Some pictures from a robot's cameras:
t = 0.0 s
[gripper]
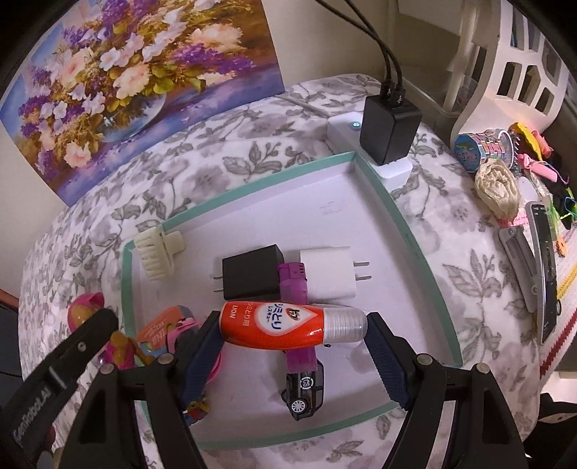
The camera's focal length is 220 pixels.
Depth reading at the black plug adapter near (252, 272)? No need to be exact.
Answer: around 7 inches
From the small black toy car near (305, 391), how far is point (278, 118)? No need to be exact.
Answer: around 14 inches
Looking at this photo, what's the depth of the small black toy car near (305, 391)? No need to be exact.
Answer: around 5 inches
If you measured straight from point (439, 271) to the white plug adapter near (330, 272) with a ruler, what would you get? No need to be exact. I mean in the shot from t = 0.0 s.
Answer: around 5 inches
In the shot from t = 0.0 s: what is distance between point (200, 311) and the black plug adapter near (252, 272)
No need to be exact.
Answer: around 3 inches
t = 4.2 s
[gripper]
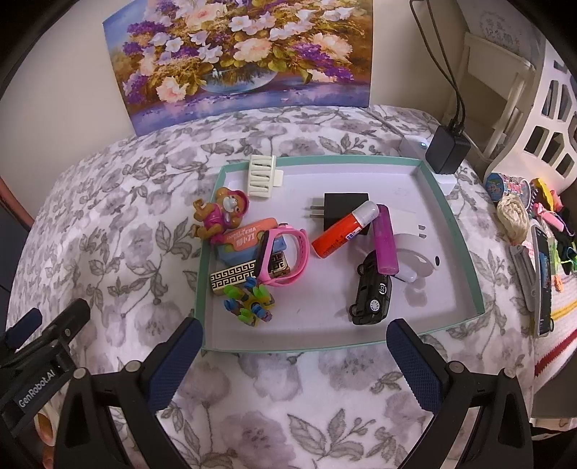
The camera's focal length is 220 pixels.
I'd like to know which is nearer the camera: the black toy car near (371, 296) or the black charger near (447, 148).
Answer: the black toy car
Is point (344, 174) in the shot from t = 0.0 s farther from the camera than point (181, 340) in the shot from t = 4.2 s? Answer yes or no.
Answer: yes
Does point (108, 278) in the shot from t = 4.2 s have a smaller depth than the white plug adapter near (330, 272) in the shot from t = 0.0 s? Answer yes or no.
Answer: no
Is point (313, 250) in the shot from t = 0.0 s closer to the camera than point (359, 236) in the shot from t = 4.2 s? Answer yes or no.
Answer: yes
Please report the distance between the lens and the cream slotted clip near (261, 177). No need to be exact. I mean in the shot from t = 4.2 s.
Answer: around 10 inches
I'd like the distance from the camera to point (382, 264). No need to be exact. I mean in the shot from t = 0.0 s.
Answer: around 8 inches
